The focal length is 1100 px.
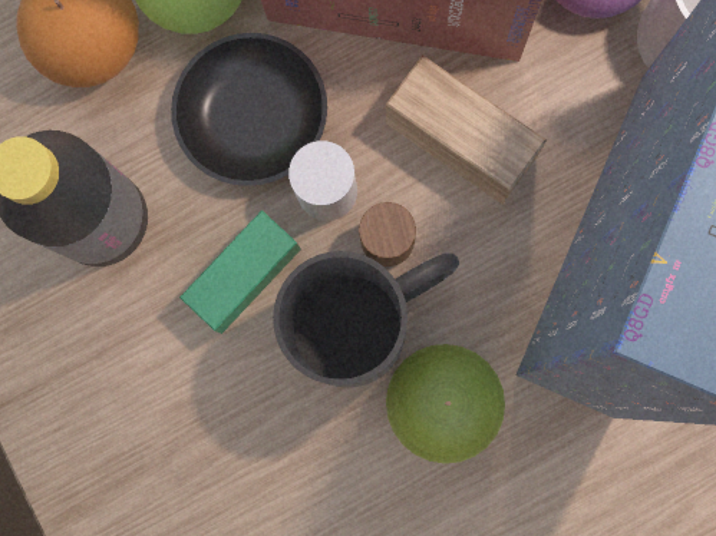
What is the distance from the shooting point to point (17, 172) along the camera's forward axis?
50.9 centimetres

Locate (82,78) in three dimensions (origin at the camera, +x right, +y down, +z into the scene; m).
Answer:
(-0.157, -0.108, 0.620)

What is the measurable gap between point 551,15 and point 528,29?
6.7 centimetres

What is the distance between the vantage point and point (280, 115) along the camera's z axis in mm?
650

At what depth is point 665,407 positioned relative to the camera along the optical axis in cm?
44.7

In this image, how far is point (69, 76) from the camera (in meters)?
0.618

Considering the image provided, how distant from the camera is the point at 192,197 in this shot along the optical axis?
650 mm

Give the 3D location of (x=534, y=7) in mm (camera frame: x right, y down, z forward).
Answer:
(90, -133, 565)

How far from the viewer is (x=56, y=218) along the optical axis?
536mm

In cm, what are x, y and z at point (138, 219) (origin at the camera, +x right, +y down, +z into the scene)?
(-12.6, -2.8, 62.6)

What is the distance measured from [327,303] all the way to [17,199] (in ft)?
0.647

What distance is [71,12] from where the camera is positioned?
0.600 metres

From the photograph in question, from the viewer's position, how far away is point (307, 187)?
0.595 metres

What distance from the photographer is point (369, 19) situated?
62.6cm
